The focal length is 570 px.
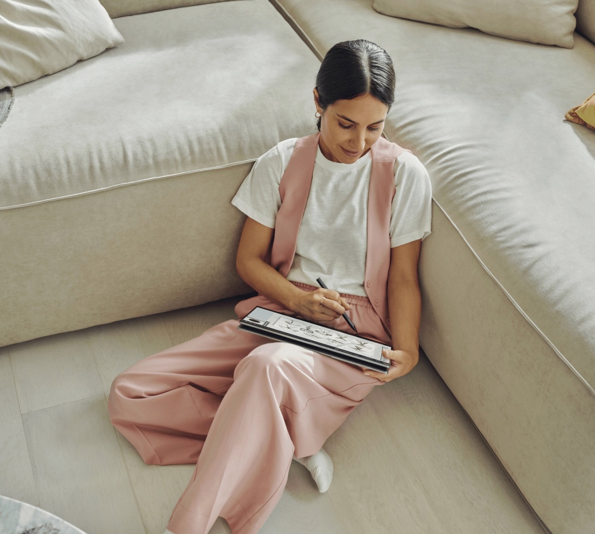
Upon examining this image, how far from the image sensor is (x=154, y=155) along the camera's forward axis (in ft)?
4.04

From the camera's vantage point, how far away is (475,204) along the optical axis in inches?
44.1

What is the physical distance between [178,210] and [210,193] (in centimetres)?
8

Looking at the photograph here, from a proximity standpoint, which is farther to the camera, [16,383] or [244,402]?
[16,383]

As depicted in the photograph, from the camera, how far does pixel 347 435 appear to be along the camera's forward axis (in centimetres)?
127

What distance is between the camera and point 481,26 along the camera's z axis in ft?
5.35

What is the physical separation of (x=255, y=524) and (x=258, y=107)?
0.88 metres

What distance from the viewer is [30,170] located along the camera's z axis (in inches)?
45.9

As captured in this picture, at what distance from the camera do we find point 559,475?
984 millimetres

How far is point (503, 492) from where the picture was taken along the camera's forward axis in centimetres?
117

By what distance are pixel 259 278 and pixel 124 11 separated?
101 centimetres

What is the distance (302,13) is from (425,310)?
3.34 ft

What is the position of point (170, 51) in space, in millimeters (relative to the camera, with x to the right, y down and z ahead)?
(-332, -562, 1499)

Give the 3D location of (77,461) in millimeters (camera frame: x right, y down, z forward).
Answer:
(-456, 403, 1191)

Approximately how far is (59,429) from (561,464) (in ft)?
3.29

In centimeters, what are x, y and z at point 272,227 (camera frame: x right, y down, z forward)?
(-5, -9, 125)

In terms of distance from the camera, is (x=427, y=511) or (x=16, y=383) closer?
(x=427, y=511)

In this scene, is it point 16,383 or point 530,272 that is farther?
point 16,383

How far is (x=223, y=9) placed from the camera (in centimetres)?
169

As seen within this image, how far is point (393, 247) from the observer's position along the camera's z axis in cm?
121

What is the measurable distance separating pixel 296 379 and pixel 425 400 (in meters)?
0.41
